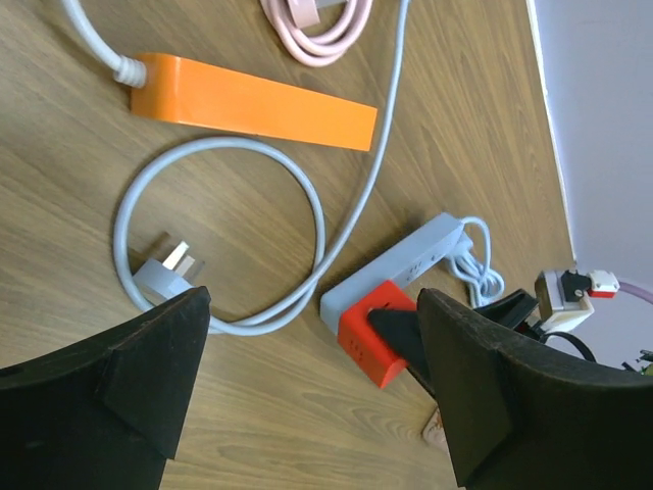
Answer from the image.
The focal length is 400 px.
Along the viewing direction, how far away is the surface at x=282, y=421 (inches)?
=> about 15.0 inches
Say the depth of the surface at x=318, y=192. [inches]
=> about 13.2 inches
Give me the range from the camera to the surface at x=541, y=294. [inches]
=> about 12.9 inches
Is the surface at x=91, y=415 farther from the camera than the surface at x=200, y=178, or is it the other way around?
=> the surface at x=200, y=178
Find the distance between the surface at x=47, y=117 and the surface at x=318, y=192. [inches]
=> about 7.5 inches
Can you tell if the surface at x=47, y=117 is more than 3 inches away from the camera?
=> yes
